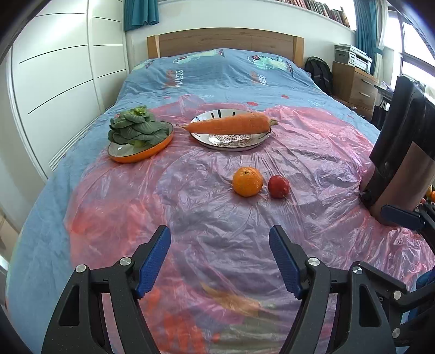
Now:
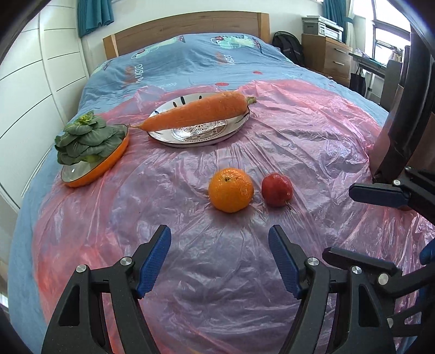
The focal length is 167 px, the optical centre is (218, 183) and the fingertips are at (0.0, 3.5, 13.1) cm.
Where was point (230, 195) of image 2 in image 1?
[247, 184]
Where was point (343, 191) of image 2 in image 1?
[329, 197]
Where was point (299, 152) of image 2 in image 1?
[301, 166]
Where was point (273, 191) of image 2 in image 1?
[275, 186]
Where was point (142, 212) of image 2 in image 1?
[183, 186]
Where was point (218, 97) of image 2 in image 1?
[248, 116]
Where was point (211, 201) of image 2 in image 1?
[233, 187]
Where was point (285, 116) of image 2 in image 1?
[297, 139]
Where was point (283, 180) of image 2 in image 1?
[283, 180]
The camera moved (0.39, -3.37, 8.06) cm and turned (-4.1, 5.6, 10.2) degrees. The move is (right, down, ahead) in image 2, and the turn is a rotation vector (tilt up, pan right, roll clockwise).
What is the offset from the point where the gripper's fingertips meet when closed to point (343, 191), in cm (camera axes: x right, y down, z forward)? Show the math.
In image 1: (329, 197)
Lens distortion: too large to triangulate
Depth by eye: about 16.2 cm
Right of the camera: about 15.3 cm
Down from the camera: about 1.0 cm
From the fingertips = (right, down, depth) - fingertips = (15.3, 1.0, 16.2) - (0.0, 3.5, 13.1) = (15.3, -2.5, 3.1) cm
Between the fingers? no
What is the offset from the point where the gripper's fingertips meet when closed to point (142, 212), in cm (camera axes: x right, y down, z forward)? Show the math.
In image 1: (183, 186)
Lens distortion: too large to triangulate
Depth by eye: about 16.6 cm
Right of the camera: about -8.2 cm
Down from the camera: about 3.1 cm
From the fingertips = (right, down, depth) - fingertips = (-8.2, 3.1, 16.6) - (0.0, 3.5, 13.1) = (-8.2, -0.4, 3.5) cm
Between the fingers? no
